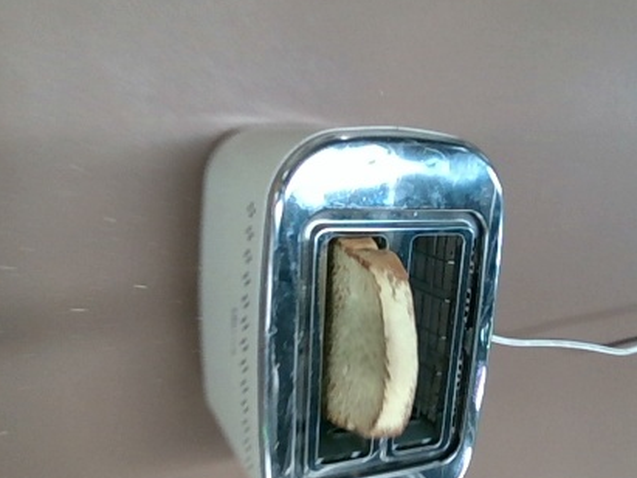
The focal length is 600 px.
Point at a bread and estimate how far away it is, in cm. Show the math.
Position in the image: (372, 342)
Opposite edges: (367, 437), (376, 243)
Size in the image = √((376 - 367)² + (437 - 243)²) = 194 px
Actual size ≈ 10.1 cm
Depth = focal length × actual size / size in the image = 600 × 10.1 / 194 = 31.2 cm
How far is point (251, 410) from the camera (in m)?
0.35
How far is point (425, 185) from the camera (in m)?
0.33
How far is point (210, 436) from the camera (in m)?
0.52
